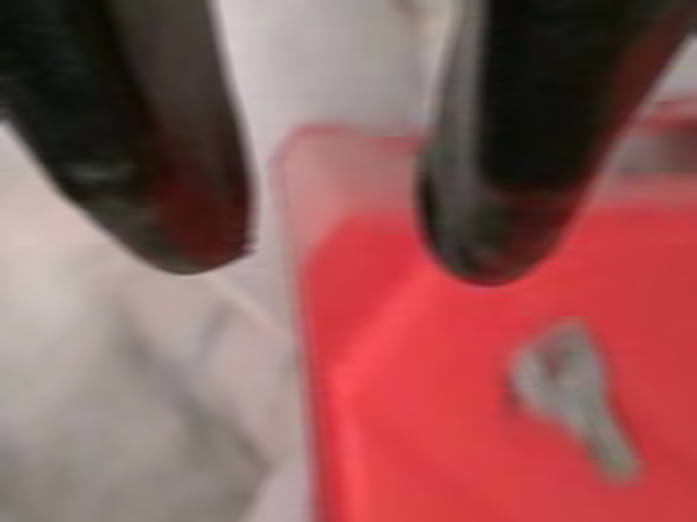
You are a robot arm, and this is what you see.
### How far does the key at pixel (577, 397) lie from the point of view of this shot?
257 mm

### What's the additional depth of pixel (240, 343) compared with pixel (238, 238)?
607 mm

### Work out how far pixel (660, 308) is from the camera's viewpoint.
254 mm

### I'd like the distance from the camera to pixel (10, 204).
693 mm

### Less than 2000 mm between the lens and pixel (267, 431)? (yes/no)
yes

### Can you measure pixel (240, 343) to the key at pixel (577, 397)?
471 mm

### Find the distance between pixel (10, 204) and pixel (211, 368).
197 mm

